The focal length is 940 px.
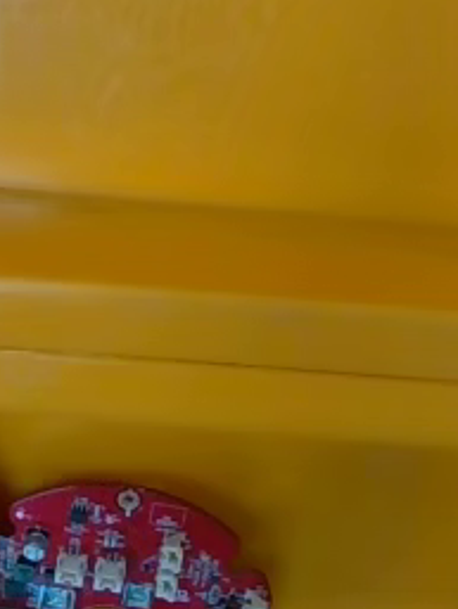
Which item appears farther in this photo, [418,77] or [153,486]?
[153,486]

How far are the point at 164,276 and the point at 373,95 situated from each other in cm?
8.5

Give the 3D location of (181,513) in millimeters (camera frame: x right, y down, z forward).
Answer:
(-14, 58, 261)

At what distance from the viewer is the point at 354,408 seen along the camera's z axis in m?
0.199

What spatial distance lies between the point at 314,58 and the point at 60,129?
6.8 cm

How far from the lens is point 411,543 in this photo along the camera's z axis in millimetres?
286

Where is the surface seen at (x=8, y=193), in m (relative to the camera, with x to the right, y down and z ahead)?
(-0.058, -0.029, 0.241)

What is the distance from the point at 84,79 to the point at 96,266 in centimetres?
6.3

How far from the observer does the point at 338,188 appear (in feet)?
0.822

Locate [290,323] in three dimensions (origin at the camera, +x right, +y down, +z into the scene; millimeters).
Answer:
(12, 4, 192)

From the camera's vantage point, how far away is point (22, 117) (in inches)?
9.33

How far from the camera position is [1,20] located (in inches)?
9.03

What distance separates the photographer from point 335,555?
0.285 metres

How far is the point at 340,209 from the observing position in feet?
0.828

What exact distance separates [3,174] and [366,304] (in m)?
0.105

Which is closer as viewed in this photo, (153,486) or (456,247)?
(456,247)

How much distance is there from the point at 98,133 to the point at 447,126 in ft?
0.299

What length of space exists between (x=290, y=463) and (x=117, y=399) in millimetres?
93

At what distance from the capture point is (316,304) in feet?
0.629

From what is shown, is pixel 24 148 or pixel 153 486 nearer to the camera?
pixel 24 148

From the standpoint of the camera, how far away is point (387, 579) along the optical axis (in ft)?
0.951
